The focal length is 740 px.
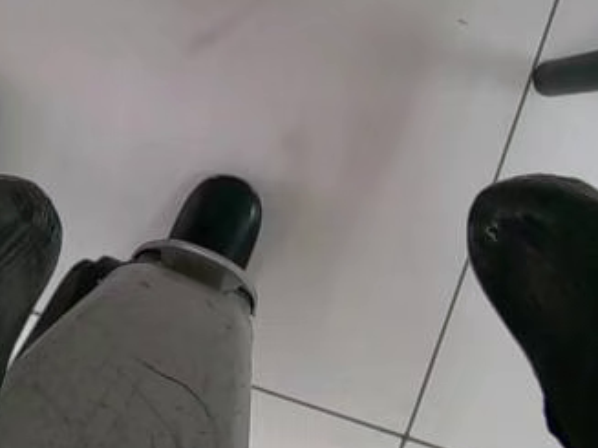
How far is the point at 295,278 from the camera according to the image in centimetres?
64.7

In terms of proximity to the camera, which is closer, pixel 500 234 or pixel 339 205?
pixel 500 234

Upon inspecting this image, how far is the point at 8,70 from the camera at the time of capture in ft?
1.99

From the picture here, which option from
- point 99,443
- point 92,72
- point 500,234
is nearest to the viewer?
point 500,234

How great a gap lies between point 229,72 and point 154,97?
0.222 ft

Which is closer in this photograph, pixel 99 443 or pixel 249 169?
pixel 99 443

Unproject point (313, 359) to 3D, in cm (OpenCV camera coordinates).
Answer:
(1.0, 11.4, 65.8)

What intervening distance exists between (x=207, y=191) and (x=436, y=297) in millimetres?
215

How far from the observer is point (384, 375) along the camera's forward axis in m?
0.67

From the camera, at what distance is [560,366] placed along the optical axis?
88 millimetres

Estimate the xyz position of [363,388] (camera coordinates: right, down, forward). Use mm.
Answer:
(52, 139, 665)

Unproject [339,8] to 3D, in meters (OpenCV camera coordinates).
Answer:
(0.033, -0.182, 0.615)

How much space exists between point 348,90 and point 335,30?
2.04 inches

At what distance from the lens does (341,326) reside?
656mm

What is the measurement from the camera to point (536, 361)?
0.313 ft

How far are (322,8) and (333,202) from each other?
164 millimetres

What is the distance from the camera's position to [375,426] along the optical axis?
0.66 meters

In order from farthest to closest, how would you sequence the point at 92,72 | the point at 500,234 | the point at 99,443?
the point at 92,72 → the point at 99,443 → the point at 500,234

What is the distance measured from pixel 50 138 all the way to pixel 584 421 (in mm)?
590

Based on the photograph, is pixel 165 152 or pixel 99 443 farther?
pixel 165 152

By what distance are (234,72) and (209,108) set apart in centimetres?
3.8

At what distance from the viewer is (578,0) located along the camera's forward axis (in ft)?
2.05

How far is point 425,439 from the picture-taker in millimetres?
678
